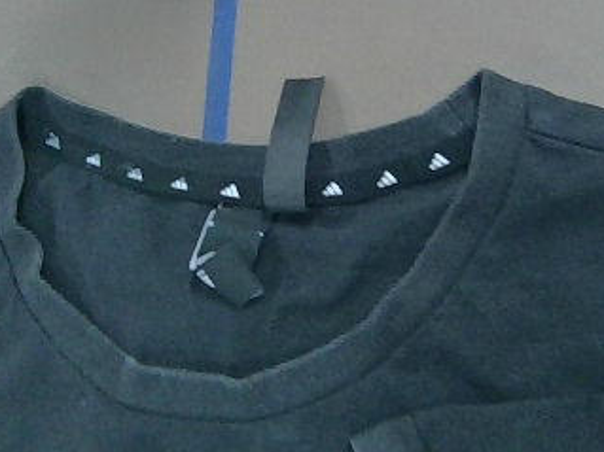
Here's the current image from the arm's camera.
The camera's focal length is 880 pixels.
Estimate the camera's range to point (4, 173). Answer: 352 mm
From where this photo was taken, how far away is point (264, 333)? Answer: 311 mm
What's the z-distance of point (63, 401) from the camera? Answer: 327 mm
